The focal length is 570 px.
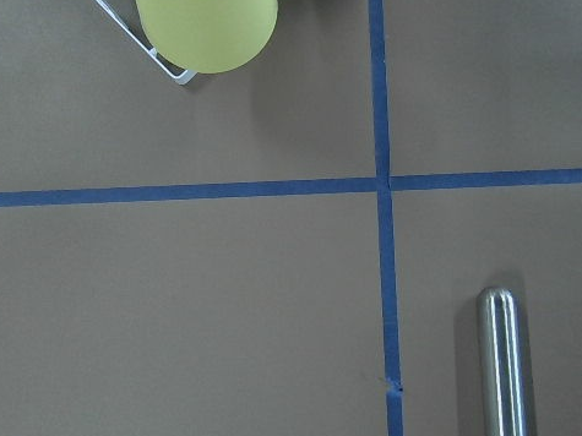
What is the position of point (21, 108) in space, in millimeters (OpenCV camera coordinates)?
(-186, -76, 396)

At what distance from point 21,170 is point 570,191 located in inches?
14.59

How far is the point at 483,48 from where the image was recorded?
384 mm

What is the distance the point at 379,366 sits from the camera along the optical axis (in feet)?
1.23

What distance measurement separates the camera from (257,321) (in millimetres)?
379

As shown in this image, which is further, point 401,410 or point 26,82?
point 26,82

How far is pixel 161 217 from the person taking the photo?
0.39 metres

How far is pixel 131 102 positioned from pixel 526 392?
1.065 ft

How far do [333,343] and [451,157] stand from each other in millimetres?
147

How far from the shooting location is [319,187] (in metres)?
0.38

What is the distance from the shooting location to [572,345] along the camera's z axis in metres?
0.37

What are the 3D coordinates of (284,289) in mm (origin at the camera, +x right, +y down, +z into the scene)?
(-4, 48, 380)

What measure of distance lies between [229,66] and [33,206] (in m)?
0.18

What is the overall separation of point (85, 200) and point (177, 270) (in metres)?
0.08

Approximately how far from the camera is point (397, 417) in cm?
37.2

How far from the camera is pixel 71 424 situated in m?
0.38

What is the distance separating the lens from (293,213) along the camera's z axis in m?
0.38

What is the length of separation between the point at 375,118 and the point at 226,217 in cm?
12.1

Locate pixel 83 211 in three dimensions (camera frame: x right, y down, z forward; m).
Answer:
(-0.141, -0.005, 0.389)
